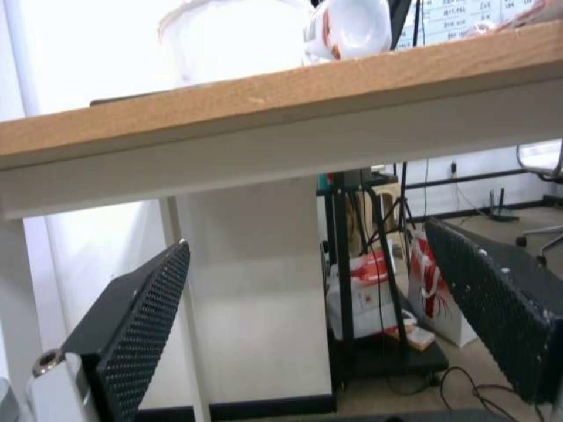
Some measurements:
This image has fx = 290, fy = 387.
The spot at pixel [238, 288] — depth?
Maybe 931 mm.
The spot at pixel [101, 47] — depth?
Maybe 860 mm.
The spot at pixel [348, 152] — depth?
Maybe 301 mm.
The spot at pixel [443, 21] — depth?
Maybe 2407 mm.
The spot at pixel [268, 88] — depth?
Maybe 215 mm.
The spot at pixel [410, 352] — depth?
Maybe 1054 mm.
